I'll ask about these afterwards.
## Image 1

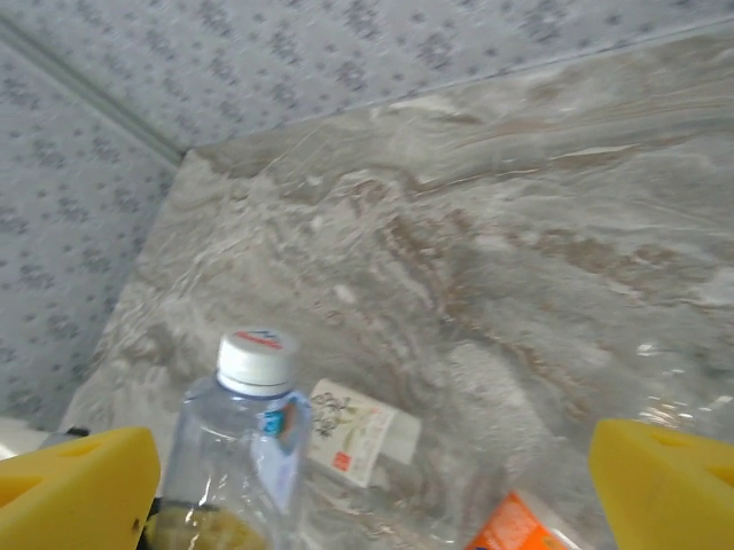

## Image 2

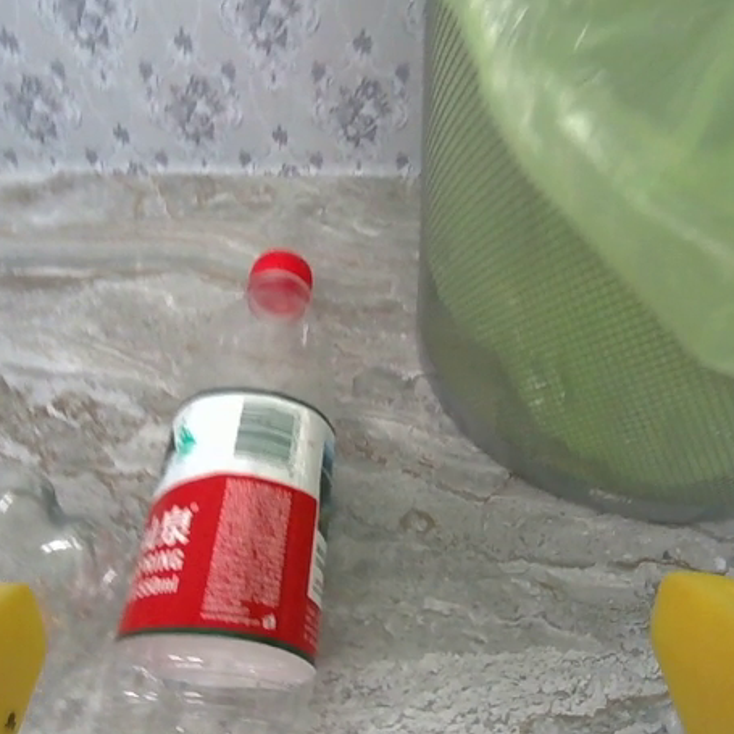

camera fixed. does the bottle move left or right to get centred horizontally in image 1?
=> right
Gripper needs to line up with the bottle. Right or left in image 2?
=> left
